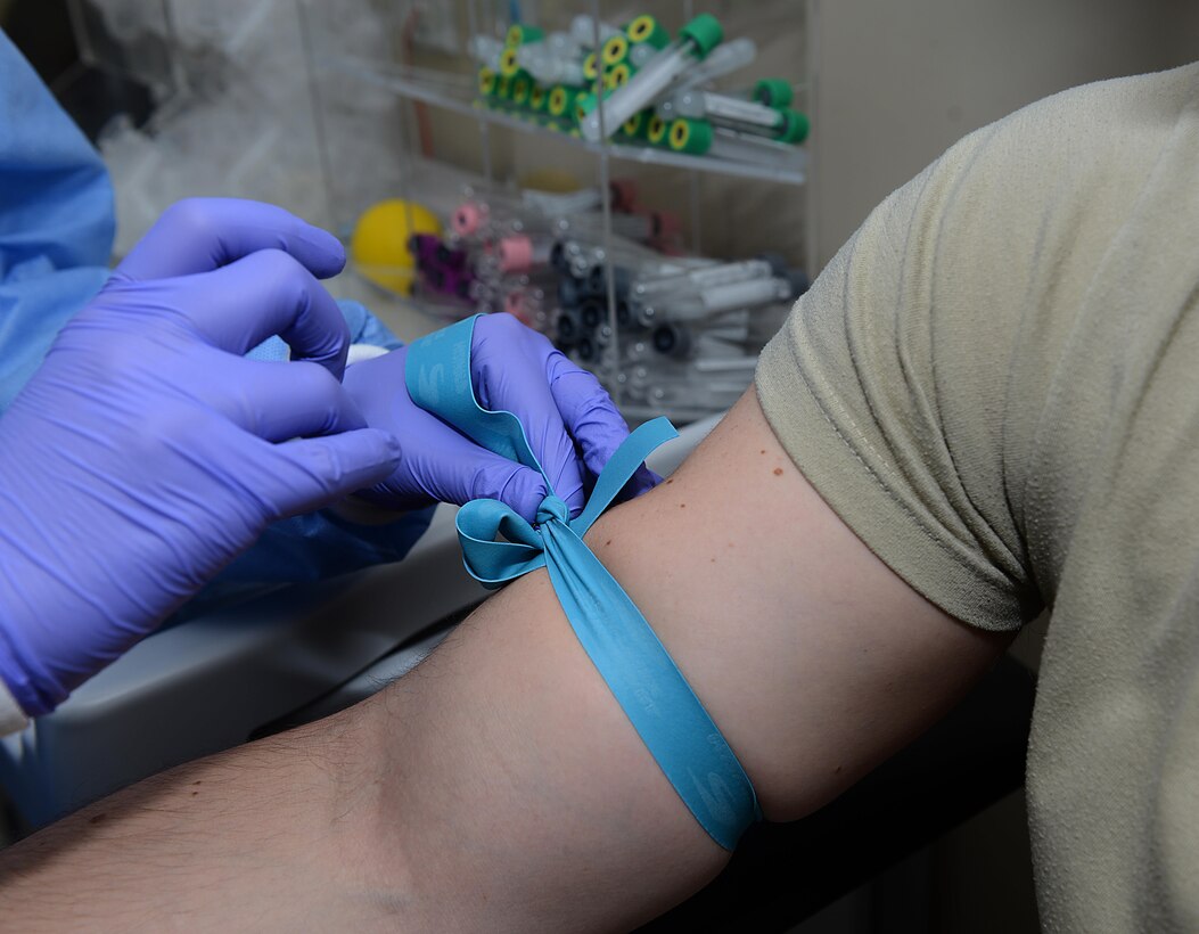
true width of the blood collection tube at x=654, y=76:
16 millimetres.
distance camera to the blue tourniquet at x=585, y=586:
474 millimetres.
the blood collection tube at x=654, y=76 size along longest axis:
92 millimetres.
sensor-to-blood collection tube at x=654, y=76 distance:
818 millimetres.
